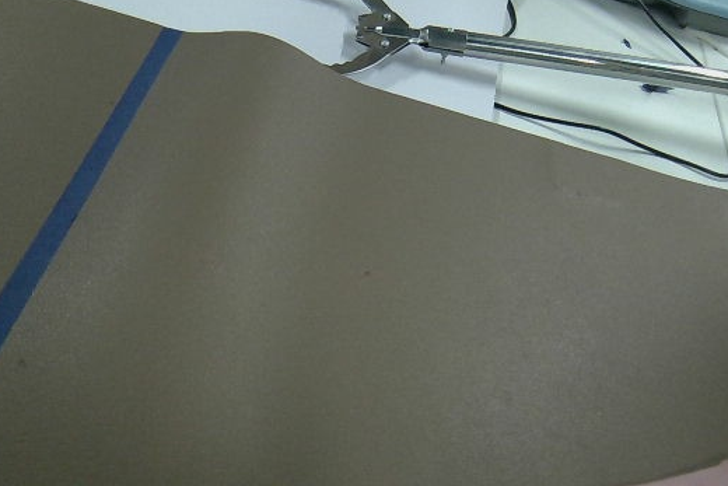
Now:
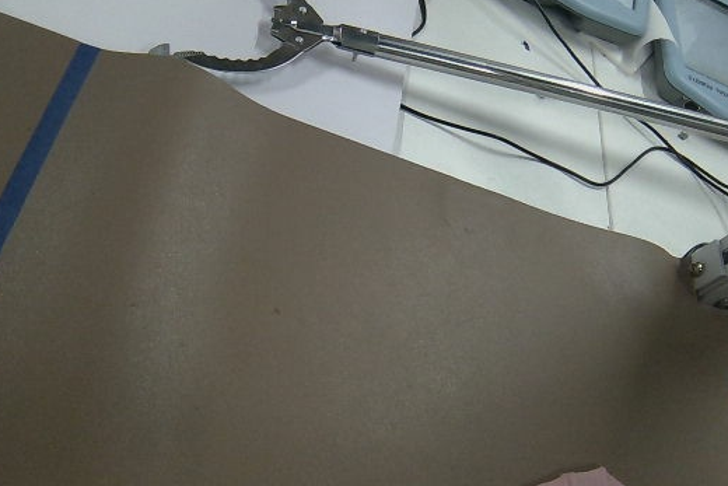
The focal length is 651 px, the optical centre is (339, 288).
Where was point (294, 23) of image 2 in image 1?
[379, 28]
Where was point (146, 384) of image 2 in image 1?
[226, 344]
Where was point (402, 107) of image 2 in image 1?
[496, 105]
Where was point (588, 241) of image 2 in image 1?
[725, 205]
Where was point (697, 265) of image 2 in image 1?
out of view
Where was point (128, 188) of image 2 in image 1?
[209, 154]
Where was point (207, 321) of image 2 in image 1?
[292, 282]
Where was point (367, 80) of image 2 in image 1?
[457, 81]
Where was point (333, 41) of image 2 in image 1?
[420, 43]
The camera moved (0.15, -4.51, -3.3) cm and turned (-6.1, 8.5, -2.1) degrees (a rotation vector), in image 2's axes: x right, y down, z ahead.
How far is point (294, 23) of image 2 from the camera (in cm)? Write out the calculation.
In image 1: (379, 28)
Lens distortion: small
Corrected for the turn = (379, 28) rotated by (6.1, -8.5, 2.1) degrees = (293, -57)
Disparity in y = -57 − 23 = -80 px
Pixels from centre = -57 − 288 = -345 px
Depth = (focal length × move down − pixels from centre × move ahead) / disparity = (651 × (-4.51) − (-345) × (-3.3)) / (-80) = (-2936.01 − 1138.5) / (-80) = -4074.51 / (-80) = 50.9 cm
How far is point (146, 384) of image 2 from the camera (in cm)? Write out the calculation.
In image 1: (226, 344)
Lens distortion: small
Corrected for the turn = (226, 344) rotated by (6.1, -8.5, 2.1) degrees = (123, 269)
Disparity in y = 269 − 384 = -115 px
Pixels from centre = 269 − 288 = -19 px
Depth = (focal length × move down − pixels from centre × move ahead) / disparity = (651 × (-4.51) − (-19) × (-3.3)) / (-115) = (-2936.01 − 62.7) / (-115) = -2998.71 / (-115) = 26.1 cm
